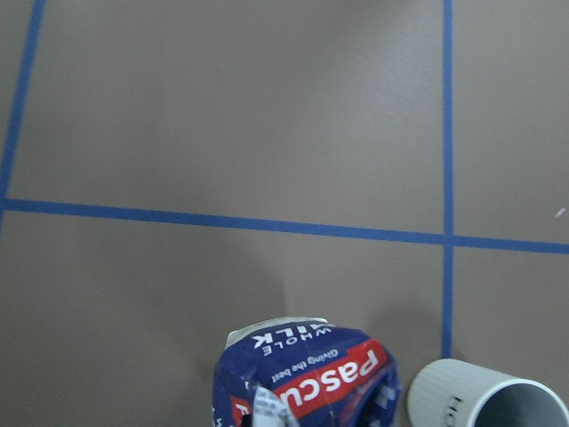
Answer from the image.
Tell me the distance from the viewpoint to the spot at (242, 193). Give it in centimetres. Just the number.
37.1
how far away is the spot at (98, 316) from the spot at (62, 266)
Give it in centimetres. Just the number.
5.1
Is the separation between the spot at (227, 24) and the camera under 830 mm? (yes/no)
Yes
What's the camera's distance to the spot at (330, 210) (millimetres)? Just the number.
379
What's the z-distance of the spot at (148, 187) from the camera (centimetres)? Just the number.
36.0
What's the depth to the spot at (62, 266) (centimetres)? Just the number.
34.2
